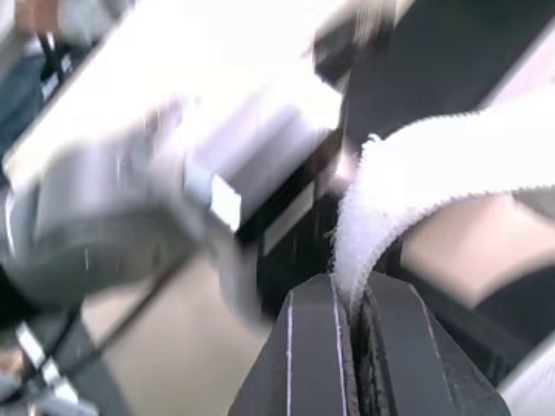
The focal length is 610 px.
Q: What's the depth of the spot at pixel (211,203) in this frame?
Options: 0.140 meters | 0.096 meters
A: 0.140 meters
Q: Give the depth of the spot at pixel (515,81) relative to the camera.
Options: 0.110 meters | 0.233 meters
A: 0.233 meters
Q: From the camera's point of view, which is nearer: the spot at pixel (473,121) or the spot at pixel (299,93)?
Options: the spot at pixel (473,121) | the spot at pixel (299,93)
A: the spot at pixel (473,121)
